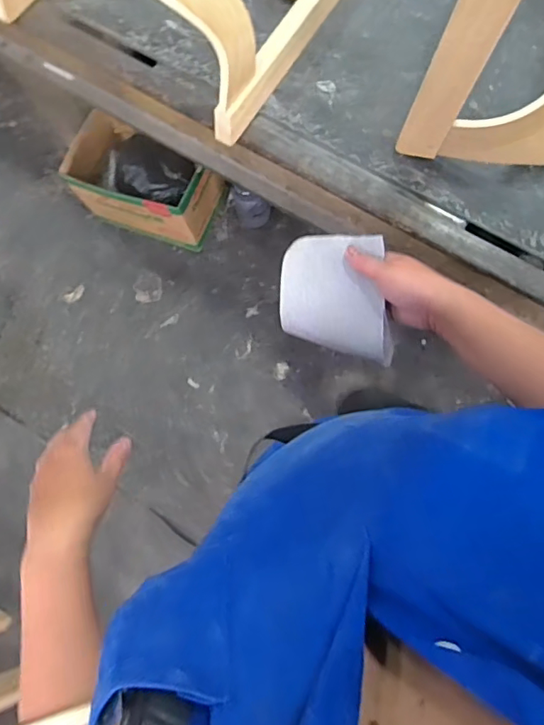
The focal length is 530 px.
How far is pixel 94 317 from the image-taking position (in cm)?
154.3

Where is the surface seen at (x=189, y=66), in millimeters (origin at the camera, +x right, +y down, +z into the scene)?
(-143, -509, 851)

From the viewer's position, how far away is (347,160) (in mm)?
806

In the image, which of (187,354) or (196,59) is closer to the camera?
(196,59)

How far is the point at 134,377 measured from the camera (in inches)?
59.10

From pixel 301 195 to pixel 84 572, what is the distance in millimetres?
758

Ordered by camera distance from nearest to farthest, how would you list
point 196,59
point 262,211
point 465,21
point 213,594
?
point 213,594 → point 465,21 → point 196,59 → point 262,211

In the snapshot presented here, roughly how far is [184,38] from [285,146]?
0.276m

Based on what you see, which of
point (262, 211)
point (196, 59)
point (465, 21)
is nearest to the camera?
point (465, 21)

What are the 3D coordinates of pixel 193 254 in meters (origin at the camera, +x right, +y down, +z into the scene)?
(-0.231, -0.325, 1.547)

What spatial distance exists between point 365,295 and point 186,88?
54.2 cm

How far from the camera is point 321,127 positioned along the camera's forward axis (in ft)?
2.682

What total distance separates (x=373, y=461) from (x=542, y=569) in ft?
0.392

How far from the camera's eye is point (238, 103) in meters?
0.762

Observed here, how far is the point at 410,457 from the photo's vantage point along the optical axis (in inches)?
12.21

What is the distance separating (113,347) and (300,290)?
105.2cm

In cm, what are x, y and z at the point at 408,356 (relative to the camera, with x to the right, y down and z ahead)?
(34.7, -2.2, 136.1)

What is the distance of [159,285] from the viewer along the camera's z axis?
1.543m

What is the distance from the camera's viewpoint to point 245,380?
1.491m

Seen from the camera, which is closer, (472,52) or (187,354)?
(472,52)

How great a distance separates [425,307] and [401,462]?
10.15 inches

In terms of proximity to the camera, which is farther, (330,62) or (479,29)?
(330,62)

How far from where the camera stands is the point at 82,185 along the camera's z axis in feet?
4.410
